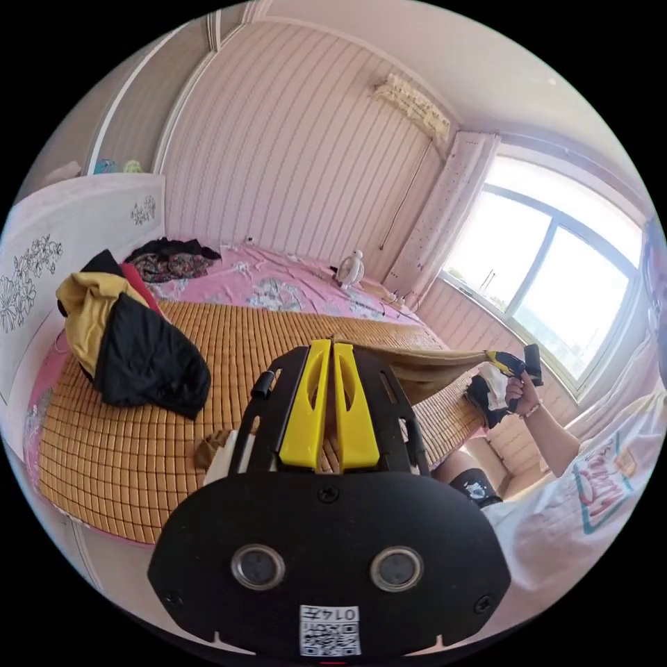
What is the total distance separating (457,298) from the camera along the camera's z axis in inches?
71.97

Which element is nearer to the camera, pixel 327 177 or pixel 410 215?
pixel 327 177

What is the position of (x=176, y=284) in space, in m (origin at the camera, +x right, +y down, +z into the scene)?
(-0.822, -0.284, 0.780)

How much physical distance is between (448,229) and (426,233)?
0.29m

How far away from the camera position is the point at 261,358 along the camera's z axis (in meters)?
0.65

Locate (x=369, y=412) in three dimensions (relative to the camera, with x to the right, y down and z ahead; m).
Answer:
(0.013, 0.030, 0.076)

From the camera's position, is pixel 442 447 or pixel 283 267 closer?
pixel 442 447

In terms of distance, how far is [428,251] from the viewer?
2.02m

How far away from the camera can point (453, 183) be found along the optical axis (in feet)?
5.45

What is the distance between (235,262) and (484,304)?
2.30 meters

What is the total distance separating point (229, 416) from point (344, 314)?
0.88m

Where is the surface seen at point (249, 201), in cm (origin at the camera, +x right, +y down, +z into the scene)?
(-78.0, -123.3, 138.9)

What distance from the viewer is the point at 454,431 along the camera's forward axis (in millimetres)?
696

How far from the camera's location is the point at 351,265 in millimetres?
1444

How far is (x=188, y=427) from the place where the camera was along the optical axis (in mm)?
366

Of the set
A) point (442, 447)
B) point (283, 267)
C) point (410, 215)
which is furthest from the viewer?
point (410, 215)

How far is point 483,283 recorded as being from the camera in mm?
1765

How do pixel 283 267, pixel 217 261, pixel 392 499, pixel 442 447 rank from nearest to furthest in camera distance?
pixel 392 499 → pixel 442 447 → pixel 217 261 → pixel 283 267

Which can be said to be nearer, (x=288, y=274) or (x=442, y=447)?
(x=442, y=447)

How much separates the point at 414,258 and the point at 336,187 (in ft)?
4.02

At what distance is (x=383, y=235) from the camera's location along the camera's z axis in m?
2.11

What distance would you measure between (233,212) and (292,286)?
1.04 m

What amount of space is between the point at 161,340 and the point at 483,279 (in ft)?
8.51
